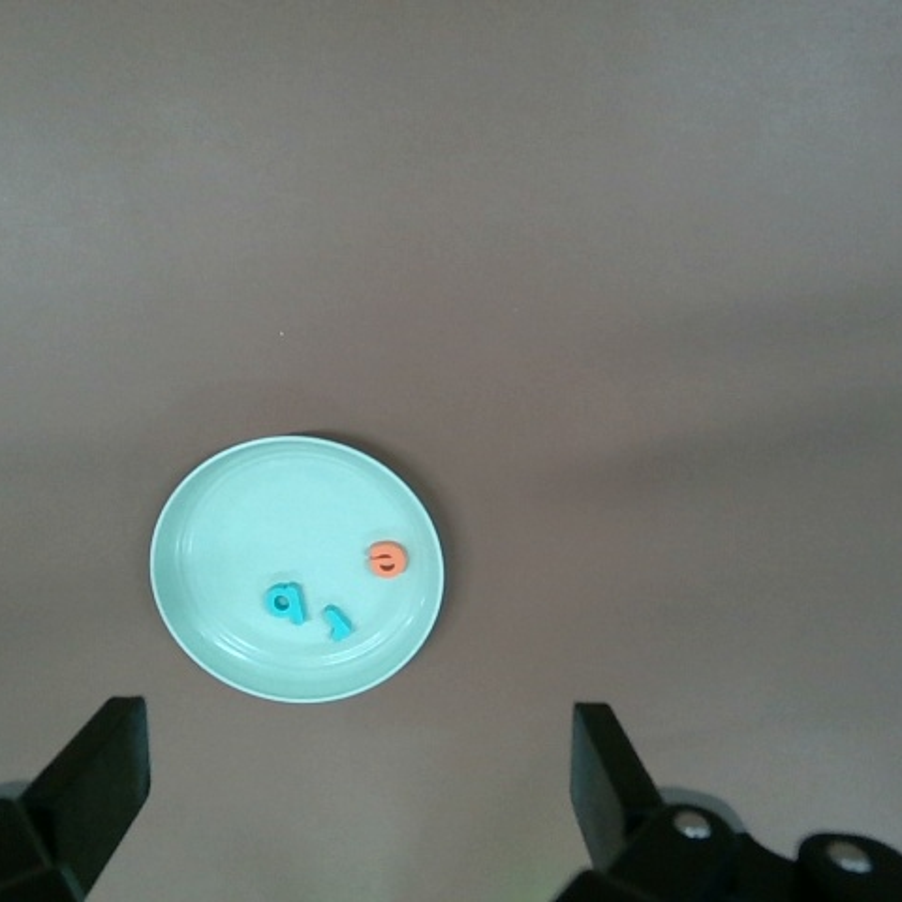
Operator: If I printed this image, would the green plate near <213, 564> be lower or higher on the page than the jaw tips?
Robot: In the image, the green plate near <213, 564> appears higher than the jaw tips.
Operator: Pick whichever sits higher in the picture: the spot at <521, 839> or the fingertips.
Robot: In the picture, the fingertips appear higher than the spot at <521, 839>.
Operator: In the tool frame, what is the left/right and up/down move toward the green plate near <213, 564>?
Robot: Move the gripper 12.7cm to the left and 5.8cm down.
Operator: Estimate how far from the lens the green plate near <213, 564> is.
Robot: It's about 51.0cm away.
